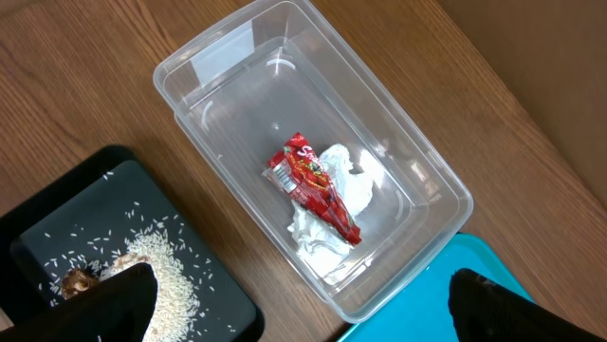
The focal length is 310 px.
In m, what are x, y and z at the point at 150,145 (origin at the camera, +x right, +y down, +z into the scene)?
(-0.194, -0.033, 0.384)

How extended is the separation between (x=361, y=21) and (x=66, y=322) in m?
0.49

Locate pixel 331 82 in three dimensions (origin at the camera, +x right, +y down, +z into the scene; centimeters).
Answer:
(3.5, -12.0, 41.1)

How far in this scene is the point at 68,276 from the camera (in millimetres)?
327

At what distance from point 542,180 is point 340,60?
0.36m

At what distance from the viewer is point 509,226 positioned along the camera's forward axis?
1.449 ft

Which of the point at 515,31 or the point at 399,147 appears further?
the point at 515,31

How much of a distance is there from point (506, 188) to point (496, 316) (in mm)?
453

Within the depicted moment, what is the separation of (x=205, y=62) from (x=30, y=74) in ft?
0.77

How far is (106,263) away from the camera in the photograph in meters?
0.35

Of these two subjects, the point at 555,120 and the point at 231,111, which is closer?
the point at 231,111

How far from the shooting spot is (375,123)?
1.268 feet

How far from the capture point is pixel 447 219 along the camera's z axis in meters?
0.34

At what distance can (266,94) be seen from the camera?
414 mm

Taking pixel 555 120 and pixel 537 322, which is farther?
pixel 555 120

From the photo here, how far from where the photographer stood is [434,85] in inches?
18.14

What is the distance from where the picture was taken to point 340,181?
360 millimetres

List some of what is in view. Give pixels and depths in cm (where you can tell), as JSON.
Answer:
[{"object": "red wrapper", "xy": [318, 191], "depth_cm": 33.5}, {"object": "tissue", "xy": [346, 185], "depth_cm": 37.5}, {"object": "clear tub", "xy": [417, 161]}]
